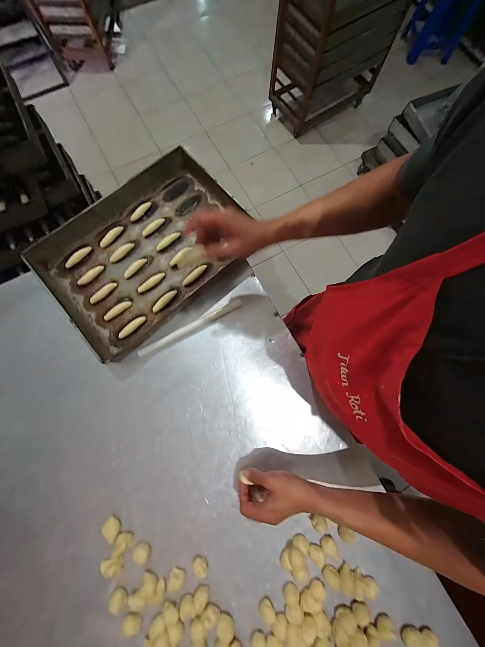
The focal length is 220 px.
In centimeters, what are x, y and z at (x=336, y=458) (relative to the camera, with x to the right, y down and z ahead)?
(22.3, 31.9, 52.4)

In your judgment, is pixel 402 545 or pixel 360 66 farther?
pixel 360 66

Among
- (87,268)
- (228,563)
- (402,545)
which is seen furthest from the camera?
(87,268)

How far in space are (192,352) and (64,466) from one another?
389mm

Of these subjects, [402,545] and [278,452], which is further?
[278,452]

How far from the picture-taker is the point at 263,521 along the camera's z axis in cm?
40.5

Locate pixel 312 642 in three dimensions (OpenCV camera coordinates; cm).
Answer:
(13.4, 60.6, 41.9)

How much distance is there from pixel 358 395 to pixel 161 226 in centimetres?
62.6

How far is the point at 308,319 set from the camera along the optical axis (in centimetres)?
51.4

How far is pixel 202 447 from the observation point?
1.677ft

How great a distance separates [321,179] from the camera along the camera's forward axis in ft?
5.46

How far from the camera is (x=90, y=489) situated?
503 mm

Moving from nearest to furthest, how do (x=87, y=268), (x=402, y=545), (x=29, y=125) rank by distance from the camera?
(x=402, y=545), (x=87, y=268), (x=29, y=125)

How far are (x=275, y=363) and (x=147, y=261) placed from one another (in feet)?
1.43

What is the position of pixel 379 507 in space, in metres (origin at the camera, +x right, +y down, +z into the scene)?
(0.222, 0.298, 0.358)

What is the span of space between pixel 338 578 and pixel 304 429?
278 mm

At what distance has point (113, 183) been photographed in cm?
189.3

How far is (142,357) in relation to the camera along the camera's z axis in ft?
1.77

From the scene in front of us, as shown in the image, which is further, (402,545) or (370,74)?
(370,74)

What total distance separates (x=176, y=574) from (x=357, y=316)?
2.051ft

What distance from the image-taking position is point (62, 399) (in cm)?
53.3

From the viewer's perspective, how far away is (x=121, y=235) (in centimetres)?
60.7

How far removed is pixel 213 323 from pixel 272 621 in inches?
24.06
